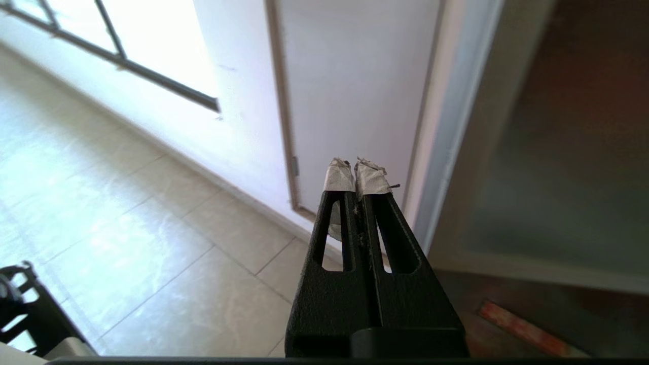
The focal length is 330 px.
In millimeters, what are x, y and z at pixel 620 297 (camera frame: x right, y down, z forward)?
(545, 208, 584)

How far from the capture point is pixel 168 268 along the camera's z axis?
5.218 feet

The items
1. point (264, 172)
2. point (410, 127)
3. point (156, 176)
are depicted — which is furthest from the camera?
point (156, 176)

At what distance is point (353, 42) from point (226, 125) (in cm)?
79.3

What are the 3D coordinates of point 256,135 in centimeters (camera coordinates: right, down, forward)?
(-27.0, -20.0, 135.6)

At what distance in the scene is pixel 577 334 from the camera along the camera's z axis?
685 mm

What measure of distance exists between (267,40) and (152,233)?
1249mm

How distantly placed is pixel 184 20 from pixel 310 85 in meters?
0.721

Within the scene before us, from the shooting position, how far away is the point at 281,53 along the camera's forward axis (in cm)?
105.2

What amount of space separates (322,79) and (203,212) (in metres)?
1.141

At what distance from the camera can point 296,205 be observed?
151.2cm

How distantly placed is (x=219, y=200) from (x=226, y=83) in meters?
0.775

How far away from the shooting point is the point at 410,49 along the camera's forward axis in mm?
785

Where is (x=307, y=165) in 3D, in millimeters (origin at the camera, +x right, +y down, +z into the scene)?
(-60, -73, 1297)

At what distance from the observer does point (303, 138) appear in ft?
4.006

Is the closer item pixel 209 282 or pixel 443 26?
pixel 443 26

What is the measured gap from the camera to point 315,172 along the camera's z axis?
1289 millimetres

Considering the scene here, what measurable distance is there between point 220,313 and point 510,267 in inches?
45.96

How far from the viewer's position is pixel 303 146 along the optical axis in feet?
4.096

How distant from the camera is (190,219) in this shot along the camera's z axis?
1.782 metres

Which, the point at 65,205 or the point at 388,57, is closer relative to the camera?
the point at 388,57

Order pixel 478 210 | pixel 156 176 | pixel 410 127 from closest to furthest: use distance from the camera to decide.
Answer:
pixel 478 210 → pixel 410 127 → pixel 156 176

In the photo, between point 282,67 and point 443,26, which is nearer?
point 443,26
